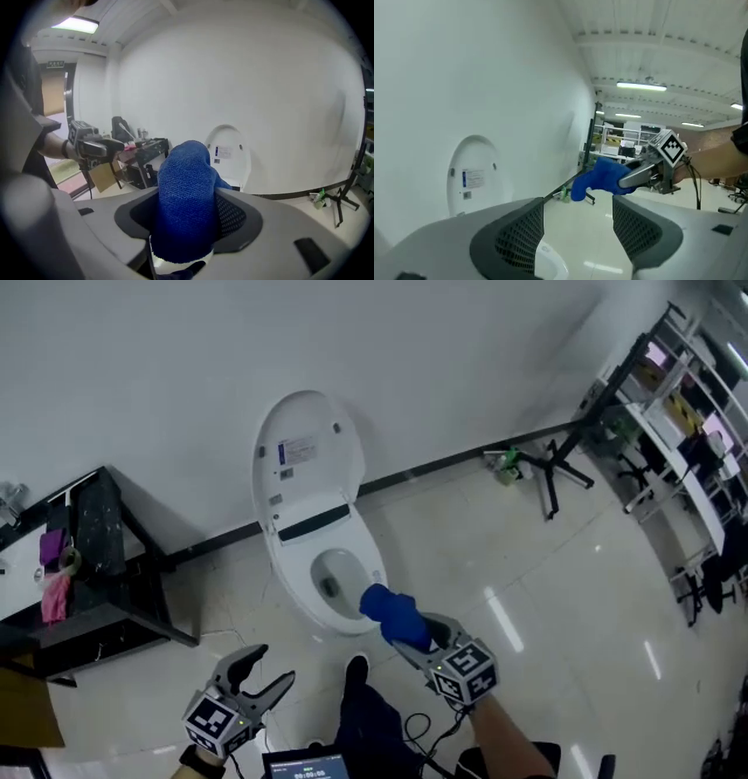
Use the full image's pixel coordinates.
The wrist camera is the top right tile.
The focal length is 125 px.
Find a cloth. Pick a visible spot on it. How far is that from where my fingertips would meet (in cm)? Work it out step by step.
Where the fingertips would meet: at (588, 194), depth ≈ 11.0 cm
Cloth: at (597, 176), depth ≈ 30.0 cm
Ahead = object depth − fingertip depth = 30.0 − 11.0 = 19.0 cm
Right of the fingertips ≈ 3.3 cm
Down from the fingertips ≈ 4.5 cm
Straight-line distance = √(ahead² + right² + down²) = √(19.0² + 3.3² + 4.5²) = 19.8 cm
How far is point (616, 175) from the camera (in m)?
0.28
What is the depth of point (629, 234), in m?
0.07
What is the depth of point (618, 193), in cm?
27.6
